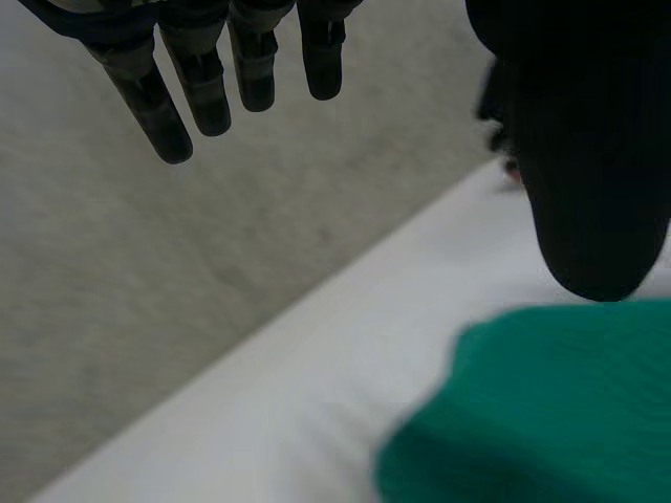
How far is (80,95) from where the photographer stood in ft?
1.901

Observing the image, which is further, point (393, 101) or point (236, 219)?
point (393, 101)

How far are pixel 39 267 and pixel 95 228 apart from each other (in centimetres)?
8.7

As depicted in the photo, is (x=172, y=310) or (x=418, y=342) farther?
(x=172, y=310)

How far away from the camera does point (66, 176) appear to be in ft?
1.879

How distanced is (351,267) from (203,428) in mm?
367

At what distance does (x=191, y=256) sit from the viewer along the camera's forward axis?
64.5 cm

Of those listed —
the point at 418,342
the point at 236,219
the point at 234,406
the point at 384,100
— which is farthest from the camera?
the point at 384,100

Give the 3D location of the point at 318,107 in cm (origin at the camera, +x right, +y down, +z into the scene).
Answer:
(-3.3, -26.5, 73.7)

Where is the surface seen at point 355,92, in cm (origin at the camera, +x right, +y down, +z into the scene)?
(3.6, -30.5, 77.1)

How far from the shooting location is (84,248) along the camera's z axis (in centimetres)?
58.3

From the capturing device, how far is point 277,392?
0.448 meters

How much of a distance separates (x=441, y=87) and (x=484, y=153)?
17.4cm

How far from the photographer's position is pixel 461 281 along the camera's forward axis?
453 millimetres

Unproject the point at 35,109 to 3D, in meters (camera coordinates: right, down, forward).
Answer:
(-0.411, -0.199, 0.556)

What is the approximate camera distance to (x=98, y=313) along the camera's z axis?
1.935 ft

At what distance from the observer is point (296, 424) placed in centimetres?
37.1

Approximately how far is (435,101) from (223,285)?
567 mm

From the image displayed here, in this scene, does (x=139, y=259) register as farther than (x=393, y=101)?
No

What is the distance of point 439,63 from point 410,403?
764 millimetres

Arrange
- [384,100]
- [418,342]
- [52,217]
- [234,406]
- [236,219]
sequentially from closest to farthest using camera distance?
[418,342] < [234,406] < [52,217] < [236,219] < [384,100]

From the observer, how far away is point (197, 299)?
650 millimetres

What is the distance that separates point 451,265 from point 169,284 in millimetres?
419
